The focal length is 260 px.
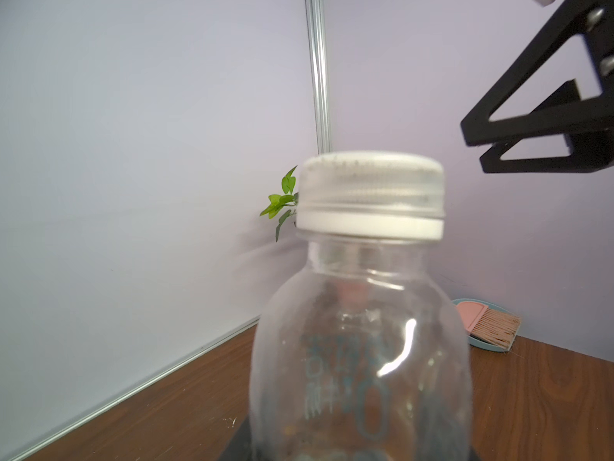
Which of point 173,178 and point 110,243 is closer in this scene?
point 110,243

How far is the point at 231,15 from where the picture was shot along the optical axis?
553 millimetres

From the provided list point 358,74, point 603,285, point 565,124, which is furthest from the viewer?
point 358,74

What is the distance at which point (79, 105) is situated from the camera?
417mm

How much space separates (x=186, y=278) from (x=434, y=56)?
64.6cm

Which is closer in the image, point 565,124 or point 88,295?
point 565,124

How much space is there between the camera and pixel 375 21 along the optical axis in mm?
598

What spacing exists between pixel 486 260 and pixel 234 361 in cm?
55.3

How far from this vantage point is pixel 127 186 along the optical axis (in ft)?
1.511

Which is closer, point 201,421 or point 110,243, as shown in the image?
point 201,421

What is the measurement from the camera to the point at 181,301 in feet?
1.750

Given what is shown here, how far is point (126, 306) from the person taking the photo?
47.2cm

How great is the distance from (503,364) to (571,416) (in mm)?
104

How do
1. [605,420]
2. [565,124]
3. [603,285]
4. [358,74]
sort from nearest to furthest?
[565,124], [605,420], [603,285], [358,74]

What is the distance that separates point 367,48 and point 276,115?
0.257 m

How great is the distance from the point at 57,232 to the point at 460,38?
0.731m

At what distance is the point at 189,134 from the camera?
0.518 metres

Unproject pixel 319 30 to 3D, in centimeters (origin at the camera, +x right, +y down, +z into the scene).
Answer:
(3.5, -46.5, 69.2)

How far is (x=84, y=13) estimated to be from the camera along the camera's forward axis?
41.3 cm

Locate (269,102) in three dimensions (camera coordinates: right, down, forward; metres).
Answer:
(-0.082, -0.269, 0.629)

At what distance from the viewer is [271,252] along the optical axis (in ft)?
2.196

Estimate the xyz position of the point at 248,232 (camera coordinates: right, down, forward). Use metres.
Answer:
(-0.132, 0.009, 0.619)

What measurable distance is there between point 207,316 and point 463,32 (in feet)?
2.381
